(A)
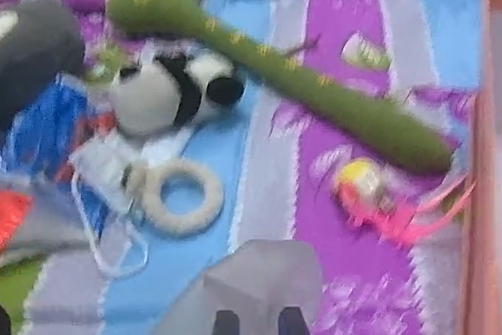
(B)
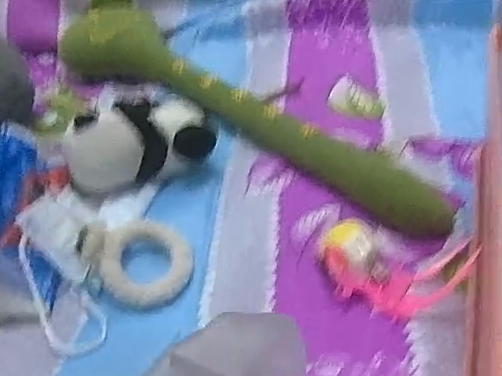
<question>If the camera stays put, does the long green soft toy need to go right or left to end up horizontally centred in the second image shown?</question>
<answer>right</answer>
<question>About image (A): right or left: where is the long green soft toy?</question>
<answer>left</answer>
